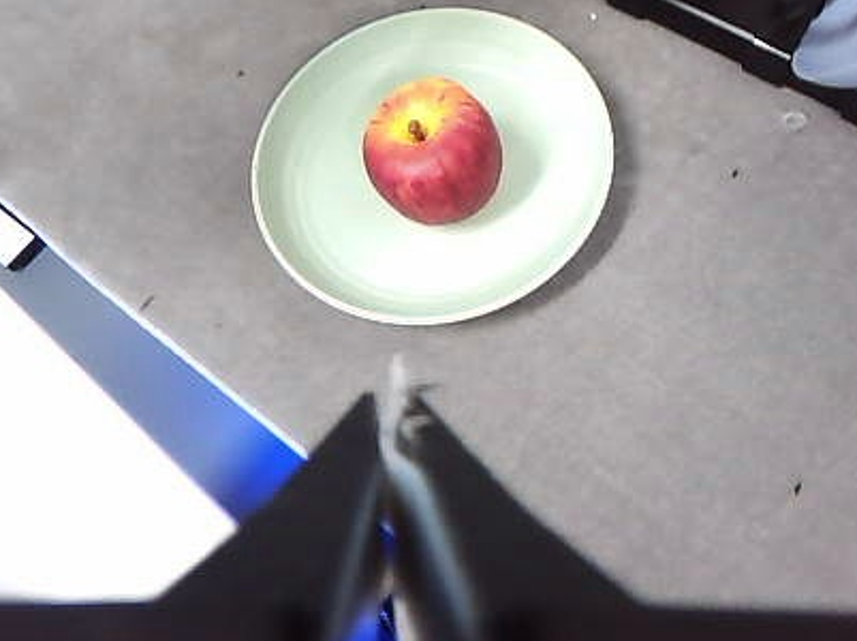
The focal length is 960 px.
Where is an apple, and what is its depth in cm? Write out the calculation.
Location: (430, 144)
Edge pixels: (383, 102), (484, 203)
Span in pixels = sqrt((484 - 383)^2 + (203 - 102)^2) = 143 px
True span ≈ 7.4 cm
Depth = focal length * true span / span in pixels = 960 * 7.4 / 143 = 49.7 cm
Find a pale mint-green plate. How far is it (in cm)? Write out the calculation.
Location: (379, 266)
Edge pixels: (253, 166), (612, 166)
Span in pixels = 612 - 253 = 359 px
True span ≈ 19.9 cm
Depth = focal length * true span / span in pixels = 960 * 19.9 / 359 = 53.2 cm
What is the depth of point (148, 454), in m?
0.510
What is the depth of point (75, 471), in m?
0.514
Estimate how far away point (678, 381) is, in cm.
47.2
